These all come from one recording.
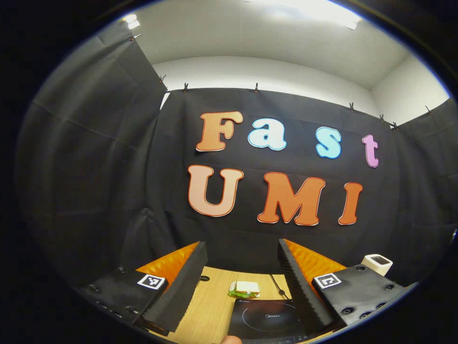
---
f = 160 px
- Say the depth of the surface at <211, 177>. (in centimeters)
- 83.7 cm.
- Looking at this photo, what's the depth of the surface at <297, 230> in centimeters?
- 70.4 cm.
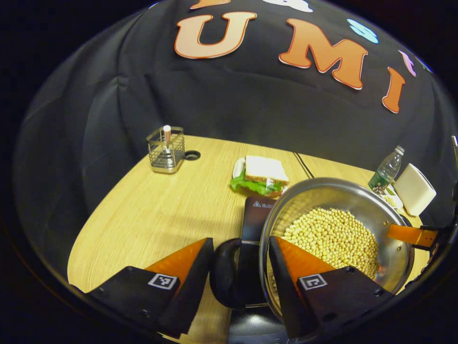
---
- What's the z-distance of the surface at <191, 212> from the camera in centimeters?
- 27.9 cm.
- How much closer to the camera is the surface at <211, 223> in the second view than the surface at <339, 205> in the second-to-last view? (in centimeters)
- 42.6 cm.
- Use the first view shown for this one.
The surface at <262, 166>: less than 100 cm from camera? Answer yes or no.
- Yes.
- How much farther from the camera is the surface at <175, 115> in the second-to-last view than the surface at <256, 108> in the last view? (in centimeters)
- 44.1 cm.
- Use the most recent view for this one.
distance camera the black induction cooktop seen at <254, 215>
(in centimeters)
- 22.9 cm.
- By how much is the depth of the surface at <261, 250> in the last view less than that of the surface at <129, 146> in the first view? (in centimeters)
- 56.0 cm.
